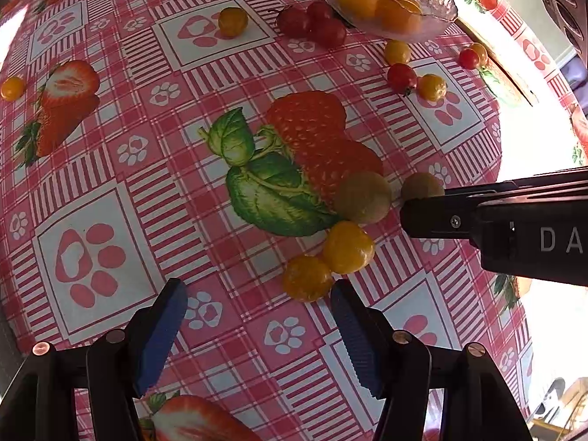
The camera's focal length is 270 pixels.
If this picture were rotated 90 degrees counterclockwise, which of the round yellow fruit at (348, 248) or the red cherry tomato at (402, 79) would be further left?
A: the red cherry tomato
B: the round yellow fruit

A

After a quarter turn clockwise of the image, which of the red cherry tomato at (402, 79) or the round yellow fruit at (348, 248) lies closer to the right edge?
A: the red cherry tomato
B: the round yellow fruit

A

Of right or left, which half of the picture contains the red cherry tomato at (402, 79)?
A: right
B: left

A

